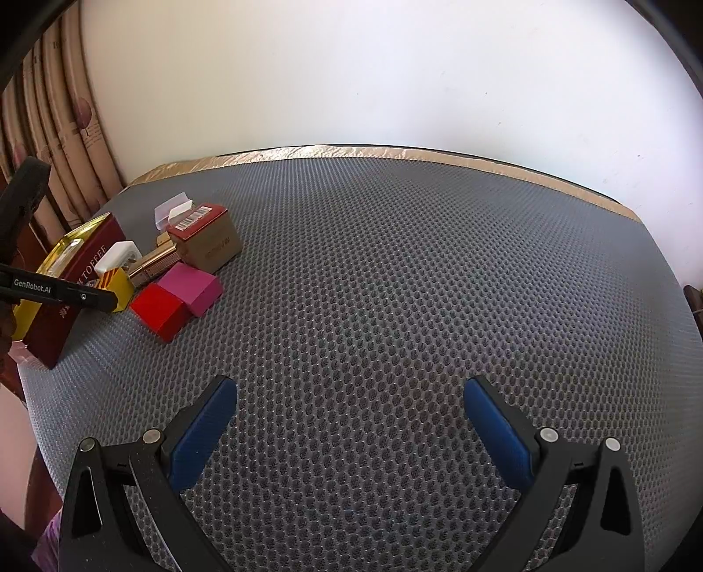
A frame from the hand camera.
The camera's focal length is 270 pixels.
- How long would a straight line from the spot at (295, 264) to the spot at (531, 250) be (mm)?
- That's roughly 210 millimetres.
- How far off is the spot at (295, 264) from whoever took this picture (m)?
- Its depth is about 0.218 metres.
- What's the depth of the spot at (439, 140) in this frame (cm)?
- I'd say 44.6 centimetres.
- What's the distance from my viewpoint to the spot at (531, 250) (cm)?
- Somewhere near 20.0 centimetres.
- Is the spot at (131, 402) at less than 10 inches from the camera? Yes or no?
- Yes.
